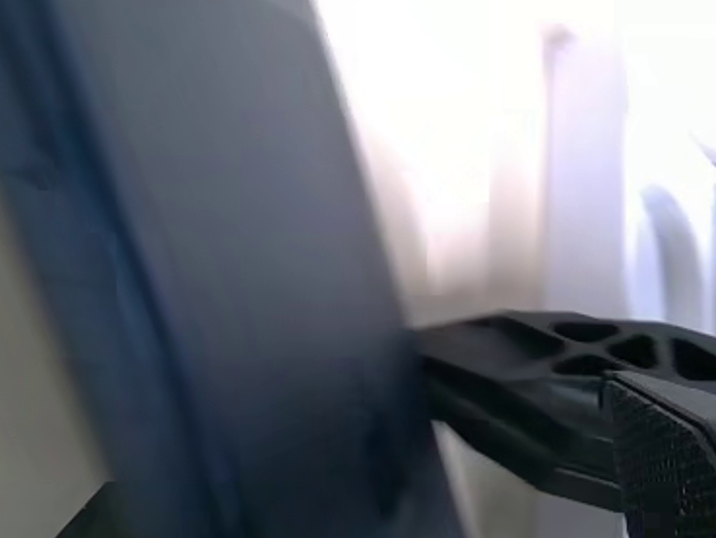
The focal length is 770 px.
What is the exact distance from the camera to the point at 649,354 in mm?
129

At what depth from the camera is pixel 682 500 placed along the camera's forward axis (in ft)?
0.253

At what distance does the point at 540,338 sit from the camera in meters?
0.131

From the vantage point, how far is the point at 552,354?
12.7 cm

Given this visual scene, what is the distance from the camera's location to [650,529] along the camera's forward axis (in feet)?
0.282

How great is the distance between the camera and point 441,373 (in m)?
0.126

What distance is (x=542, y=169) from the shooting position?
0.639ft

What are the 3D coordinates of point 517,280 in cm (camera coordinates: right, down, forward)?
(3.7, 0.3, 18.0)

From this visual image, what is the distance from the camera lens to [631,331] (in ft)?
0.432

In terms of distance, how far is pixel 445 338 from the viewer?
0.133 meters
